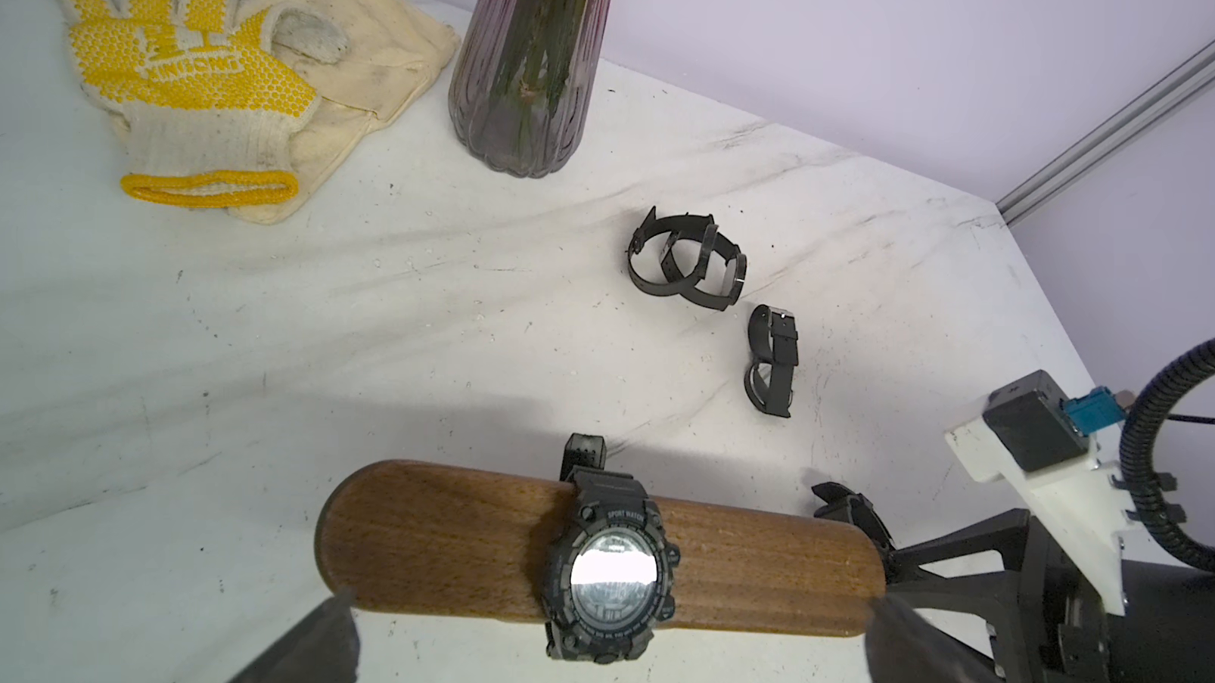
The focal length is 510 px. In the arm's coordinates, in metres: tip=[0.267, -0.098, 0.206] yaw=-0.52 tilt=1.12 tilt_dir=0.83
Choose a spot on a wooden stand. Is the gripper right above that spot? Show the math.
Wooden stand: at (435, 538)
Spot straight below the gripper: (456, 679)
Offset right in the image ≈ -0.028 m
Offset up in the image ≈ 0.037 m
Image right, in the arm's axes = (cos(yaw), sin(yaw)) = (cos(-0.52), sin(-0.52)) = (0.868, -0.497)
Image up, in the arm's axes = (-sin(yaw), cos(yaw)) = (0.497, 0.868)
Move = offset right × image right + offset up × image up = -0.028 × (0.868, -0.497) + 0.037 × (0.497, 0.868) = (-0.006, 0.046) m
Target = tip + move = (0.267, -0.098) + (-0.006, 0.046) = (0.261, -0.052) m
Length of the move = √((-0.006)² + 0.046²) = 0.046 m
Lined up (within 0.02 m)? 0.046 ≥ 0.02, so no
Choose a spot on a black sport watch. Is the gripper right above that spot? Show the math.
Black sport watch: at (611, 560)
Spot straight below the gripper: (456, 679)
Offset right in the image ≈ 0.034 m
Offset up in the image ≈ 0.031 m
Image right, in the arm's axes = (cos(yaw), sin(yaw)) = (cos(-0.52), sin(-0.52)) = (0.868, -0.497)
Image up, in the arm's axes = (-sin(yaw), cos(yaw)) = (0.497, 0.868)
Move = offset right × image right + offset up × image up = 0.034 × (0.868, -0.497) + 0.031 × (0.497, 0.868) = (0.045, 0.010) m
Target = tip + move = (0.267, -0.098) + (0.045, 0.010) = (0.312, -0.088) m
Length of the move = √(0.045² + 0.010²) = 0.046 m
Lined up (within 0.02 m)? 0.046 ≥ 0.02, so no
